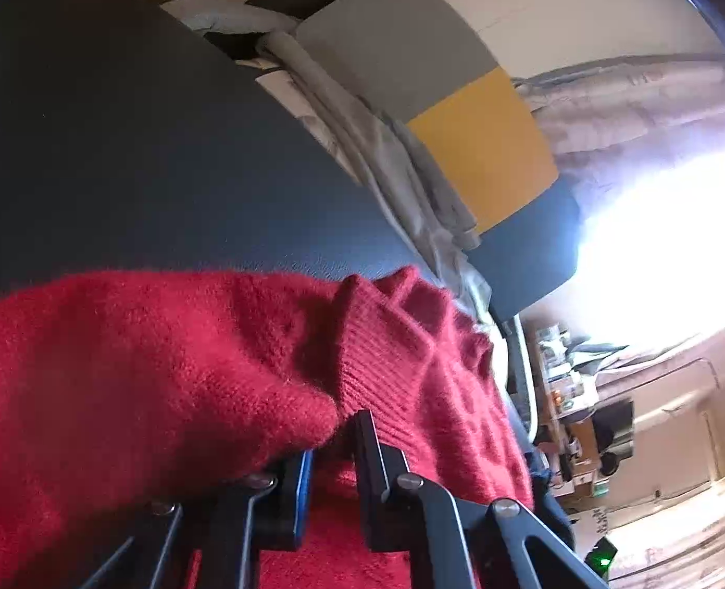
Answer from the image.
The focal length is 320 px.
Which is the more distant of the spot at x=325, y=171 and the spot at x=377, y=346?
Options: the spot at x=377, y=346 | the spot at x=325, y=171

the spot at x=325, y=171

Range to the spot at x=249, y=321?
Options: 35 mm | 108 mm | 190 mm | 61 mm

108 mm

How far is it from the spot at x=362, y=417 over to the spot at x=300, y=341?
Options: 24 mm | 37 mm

37 mm

